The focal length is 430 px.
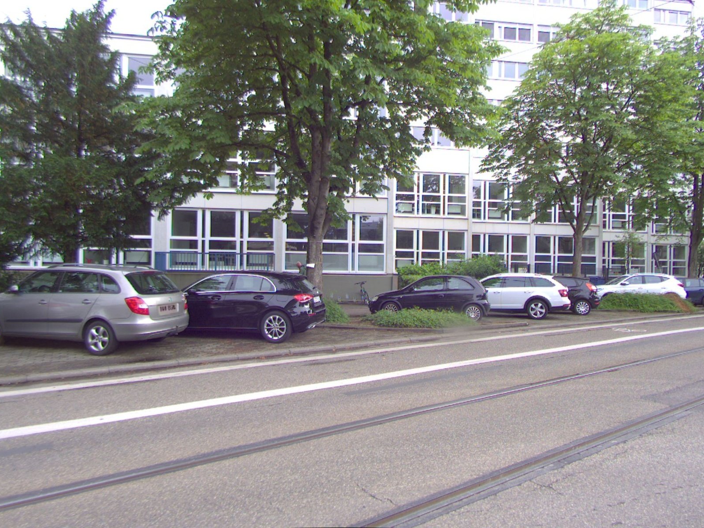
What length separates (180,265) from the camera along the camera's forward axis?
2059cm

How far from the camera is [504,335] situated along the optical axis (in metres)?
10.1

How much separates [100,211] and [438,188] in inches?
879

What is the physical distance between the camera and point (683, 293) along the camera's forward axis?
1924 cm

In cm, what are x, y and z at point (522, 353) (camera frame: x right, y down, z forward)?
(310, 156, 792)

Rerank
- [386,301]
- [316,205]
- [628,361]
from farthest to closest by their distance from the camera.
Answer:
1. [386,301]
2. [316,205]
3. [628,361]

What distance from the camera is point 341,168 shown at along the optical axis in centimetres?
1097

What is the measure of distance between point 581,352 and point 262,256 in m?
16.1

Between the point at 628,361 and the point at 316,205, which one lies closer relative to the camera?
the point at 628,361

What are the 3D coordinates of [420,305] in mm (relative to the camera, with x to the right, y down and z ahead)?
(1893, 1105, 11977)

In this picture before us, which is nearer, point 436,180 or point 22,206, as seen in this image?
point 22,206

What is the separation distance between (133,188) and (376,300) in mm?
7809

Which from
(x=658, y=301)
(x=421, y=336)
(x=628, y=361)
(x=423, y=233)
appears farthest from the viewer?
(x=423, y=233)

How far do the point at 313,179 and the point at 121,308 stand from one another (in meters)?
6.33

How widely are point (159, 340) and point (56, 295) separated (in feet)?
6.50

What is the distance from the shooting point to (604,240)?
3751 centimetres

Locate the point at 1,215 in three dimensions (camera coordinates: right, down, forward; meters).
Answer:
(-8.59, -1.14, 10.51)

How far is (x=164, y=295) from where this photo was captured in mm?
7833

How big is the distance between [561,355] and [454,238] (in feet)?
81.1

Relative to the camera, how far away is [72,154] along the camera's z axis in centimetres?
1258

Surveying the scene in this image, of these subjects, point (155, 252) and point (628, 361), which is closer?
point (628, 361)

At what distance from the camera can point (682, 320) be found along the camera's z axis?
1385 cm

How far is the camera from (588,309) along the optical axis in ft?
56.7
